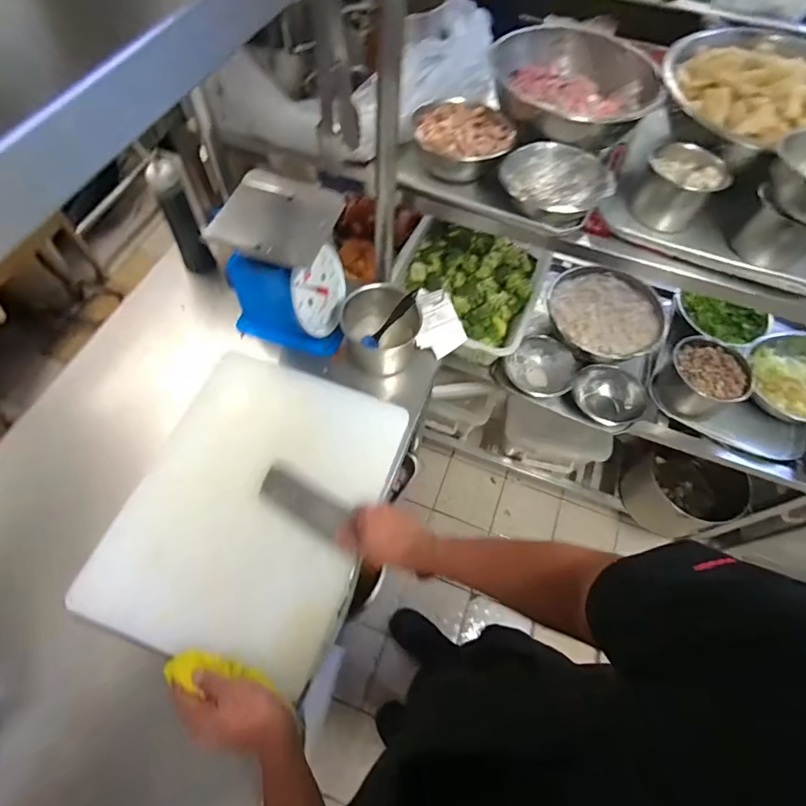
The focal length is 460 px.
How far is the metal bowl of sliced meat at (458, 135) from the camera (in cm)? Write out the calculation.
Edges: (413, 139), (516, 139)
Actual size ≈ 17.1 cm
Size in the image = 516 − 413 = 103 px
Depth = focal length × actual size / size in the image = 460 × 17.1 / 103 = 76.4 cm
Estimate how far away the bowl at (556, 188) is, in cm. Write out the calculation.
Edges: (500, 183), (616, 183)
Actual size ≈ 18.6 cm
Size in the image = 616 − 500 = 116 px
Depth = focal length × actual size / size in the image = 460 × 18.6 / 116 = 73.8 cm
